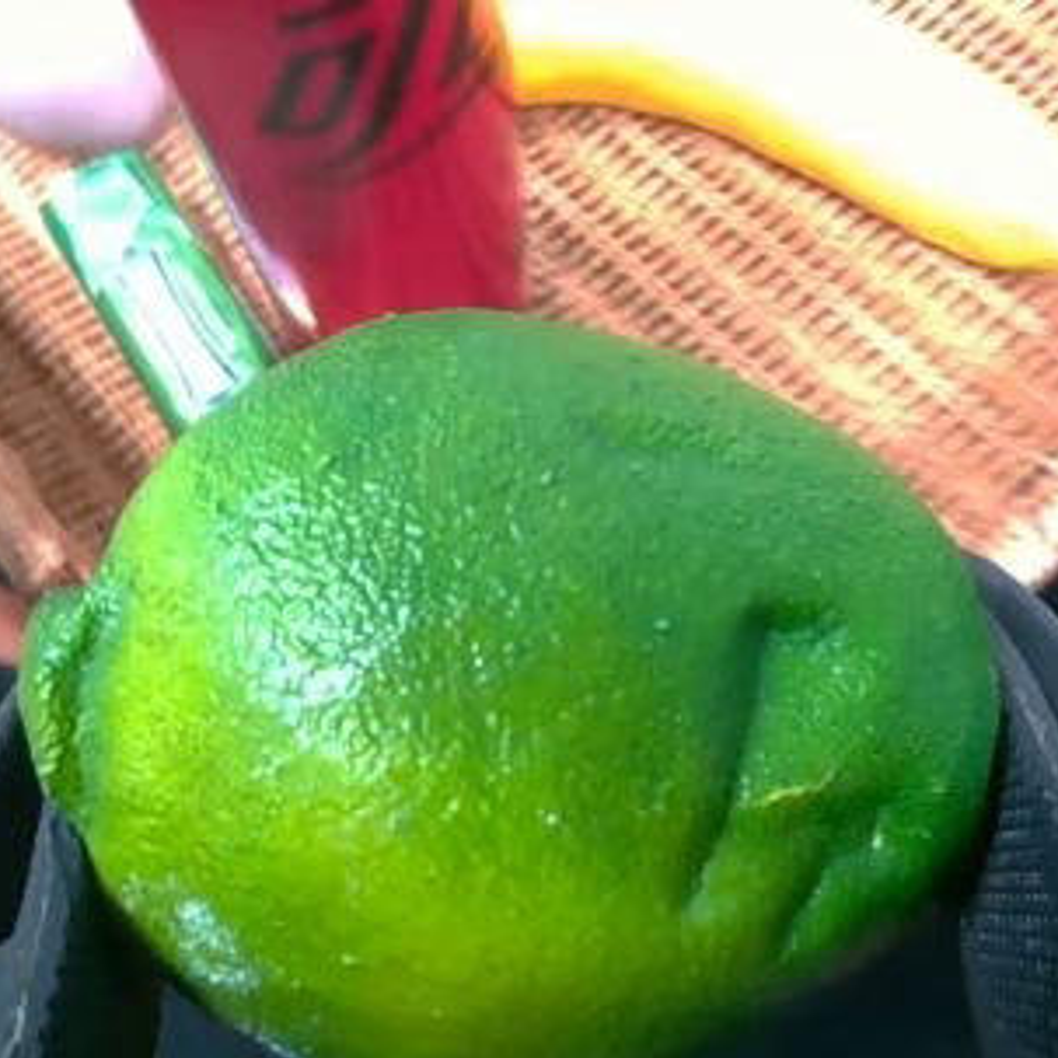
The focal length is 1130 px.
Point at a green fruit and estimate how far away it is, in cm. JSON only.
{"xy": [515, 696], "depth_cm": 6.8}
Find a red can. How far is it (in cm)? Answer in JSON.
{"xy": [343, 92], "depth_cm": 15.2}
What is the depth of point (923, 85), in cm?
23.9
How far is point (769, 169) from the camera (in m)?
0.27
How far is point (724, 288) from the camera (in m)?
0.26
